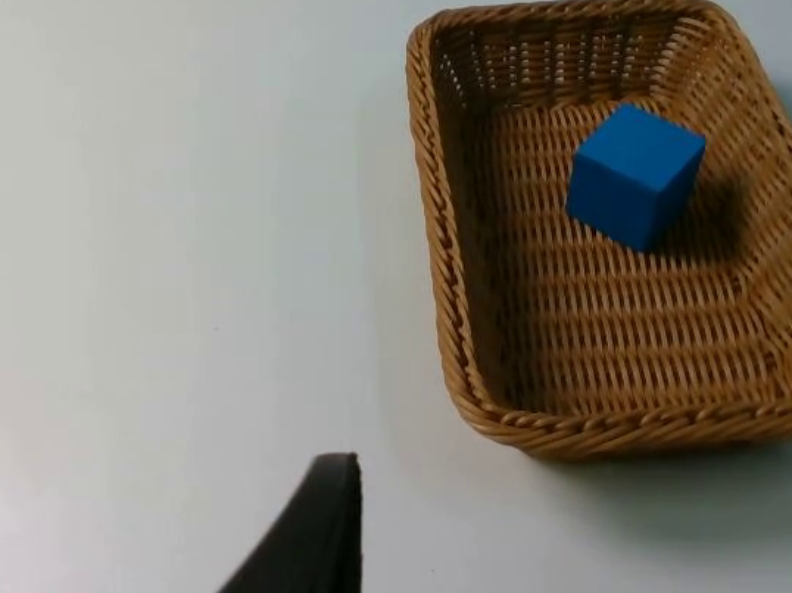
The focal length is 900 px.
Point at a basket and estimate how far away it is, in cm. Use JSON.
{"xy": [586, 346], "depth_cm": 46.8}
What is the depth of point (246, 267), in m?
0.520
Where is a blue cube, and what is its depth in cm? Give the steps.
Location: (636, 167)
Opposite edges: (606, 233), (658, 116)
Apparent span = √((658 - 606)² + (233 - 116)²) = 128 px
Physical span ≈ 6.9 cm
Distance from the camera = focal length × physical span / apparent span = 900 × 6.9 / 128 = 48.5 cm
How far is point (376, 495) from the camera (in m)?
0.427
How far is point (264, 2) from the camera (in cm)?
69.1
